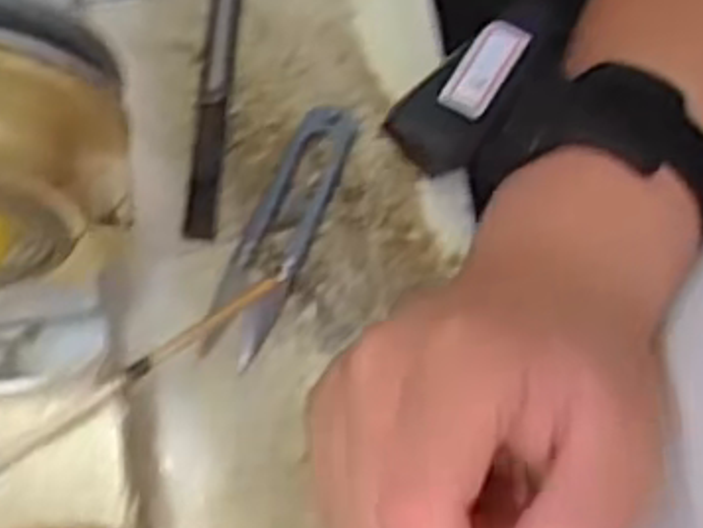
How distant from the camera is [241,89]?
443 mm

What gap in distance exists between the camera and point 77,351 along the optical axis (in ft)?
1.281

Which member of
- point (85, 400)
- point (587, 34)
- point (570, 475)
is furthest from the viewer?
point (587, 34)

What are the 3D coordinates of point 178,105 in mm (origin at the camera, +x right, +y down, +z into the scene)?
(-64, -59, 444)

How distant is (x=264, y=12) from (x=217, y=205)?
78 millimetres

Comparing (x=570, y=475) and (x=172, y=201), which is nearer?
(x=570, y=475)

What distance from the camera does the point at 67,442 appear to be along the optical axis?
0.372m

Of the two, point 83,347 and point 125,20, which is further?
point 125,20

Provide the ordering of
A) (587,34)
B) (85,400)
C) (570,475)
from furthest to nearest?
1. (587,34)
2. (85,400)
3. (570,475)

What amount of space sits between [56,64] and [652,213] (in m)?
0.205

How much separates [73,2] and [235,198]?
0.099 m

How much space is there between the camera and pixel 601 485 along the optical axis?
1.036ft

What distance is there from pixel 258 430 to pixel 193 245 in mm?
69

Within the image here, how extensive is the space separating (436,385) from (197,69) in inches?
7.56

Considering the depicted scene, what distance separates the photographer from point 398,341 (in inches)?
12.97

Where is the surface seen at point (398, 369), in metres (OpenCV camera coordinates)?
(0.013, 0.028, 0.325)

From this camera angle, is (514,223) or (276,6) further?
(276,6)

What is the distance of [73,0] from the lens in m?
0.449

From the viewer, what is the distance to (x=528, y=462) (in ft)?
1.093

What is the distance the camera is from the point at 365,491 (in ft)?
1.083

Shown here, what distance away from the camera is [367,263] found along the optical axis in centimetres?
42.7

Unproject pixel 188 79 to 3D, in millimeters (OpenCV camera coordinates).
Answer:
(-61, -68, 446)

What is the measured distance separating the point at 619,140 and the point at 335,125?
0.103 meters
